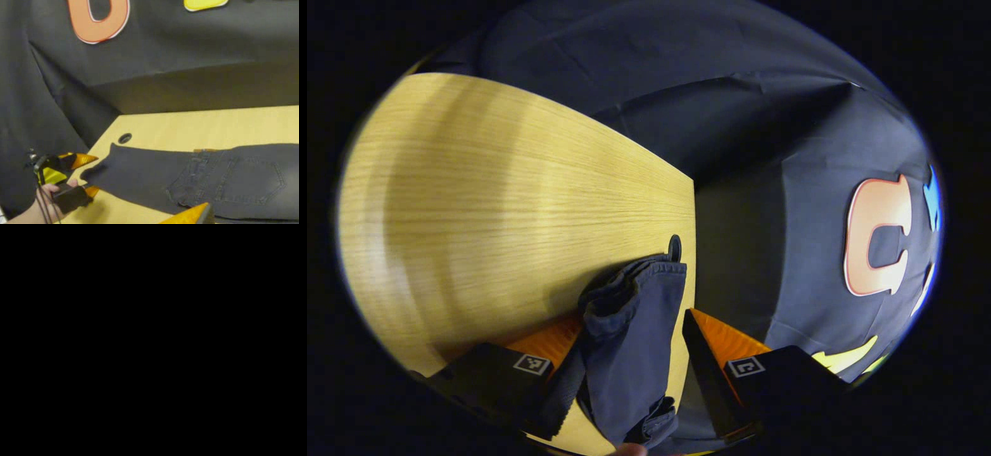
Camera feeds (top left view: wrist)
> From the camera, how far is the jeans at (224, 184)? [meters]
0.438 m
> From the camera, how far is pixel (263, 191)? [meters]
0.372 m
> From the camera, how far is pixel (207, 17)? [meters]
0.580 m
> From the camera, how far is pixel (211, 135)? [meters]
0.632 m
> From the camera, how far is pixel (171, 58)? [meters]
0.728 m
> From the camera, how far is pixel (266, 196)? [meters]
0.359 m
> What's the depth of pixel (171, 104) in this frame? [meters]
0.853 m
